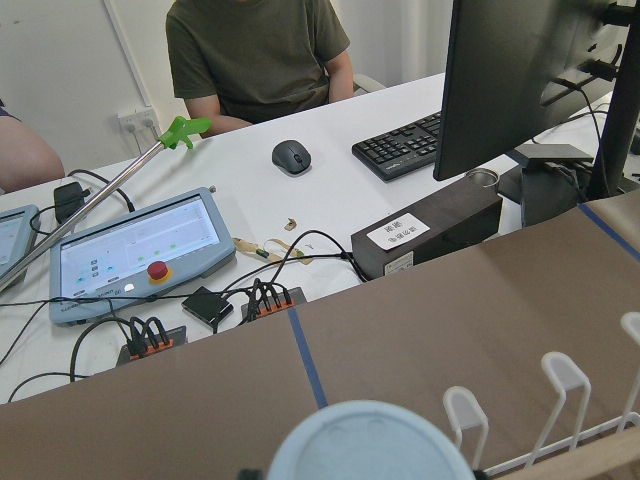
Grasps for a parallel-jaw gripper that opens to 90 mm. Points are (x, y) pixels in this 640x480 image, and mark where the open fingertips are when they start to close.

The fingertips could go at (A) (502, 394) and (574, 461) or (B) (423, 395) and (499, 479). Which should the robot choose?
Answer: B

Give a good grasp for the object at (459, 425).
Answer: [[424, 421], [504, 443]]

